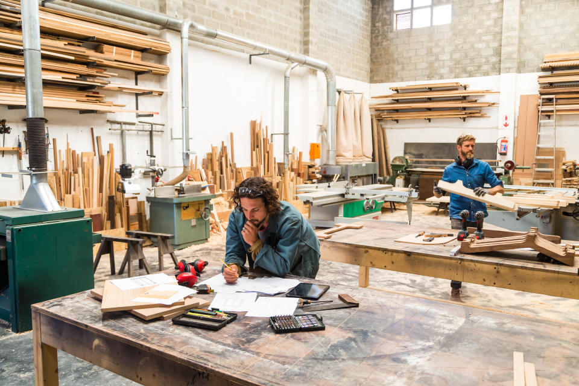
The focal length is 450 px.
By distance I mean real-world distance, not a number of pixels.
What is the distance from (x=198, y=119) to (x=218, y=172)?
0.81 metres

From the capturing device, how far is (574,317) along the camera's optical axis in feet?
11.2

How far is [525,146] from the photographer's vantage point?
8.75 metres

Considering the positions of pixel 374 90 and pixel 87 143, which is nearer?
pixel 87 143

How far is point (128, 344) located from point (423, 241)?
2062 mm

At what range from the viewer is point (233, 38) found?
6.32 meters

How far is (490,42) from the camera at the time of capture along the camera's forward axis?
30.5 ft

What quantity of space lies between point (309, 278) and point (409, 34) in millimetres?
9202

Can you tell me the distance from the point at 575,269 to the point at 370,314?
132cm

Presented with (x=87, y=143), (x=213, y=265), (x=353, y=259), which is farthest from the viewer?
(x=87, y=143)

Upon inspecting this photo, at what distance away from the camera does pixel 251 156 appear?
7320mm

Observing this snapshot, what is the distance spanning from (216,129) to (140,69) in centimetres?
156

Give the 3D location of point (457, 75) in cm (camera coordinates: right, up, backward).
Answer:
(357, 251, -963)

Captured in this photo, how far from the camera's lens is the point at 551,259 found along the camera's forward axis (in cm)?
246

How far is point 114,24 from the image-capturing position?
5.20 meters

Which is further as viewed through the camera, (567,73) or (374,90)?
(374,90)

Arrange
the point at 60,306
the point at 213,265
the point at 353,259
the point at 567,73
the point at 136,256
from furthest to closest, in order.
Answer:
1. the point at 567,73
2. the point at 136,256
3. the point at 353,259
4. the point at 213,265
5. the point at 60,306

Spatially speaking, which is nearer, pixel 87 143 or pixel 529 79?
pixel 87 143

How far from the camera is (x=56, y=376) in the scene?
71.7 inches

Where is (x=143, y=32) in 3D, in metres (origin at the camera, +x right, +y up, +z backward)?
(-1.79, 1.97, -5.56)

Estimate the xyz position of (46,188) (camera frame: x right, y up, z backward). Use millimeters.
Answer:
(-1735, 32, -3232)

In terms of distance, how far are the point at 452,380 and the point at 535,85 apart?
9.07 meters

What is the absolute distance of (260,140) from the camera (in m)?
7.38
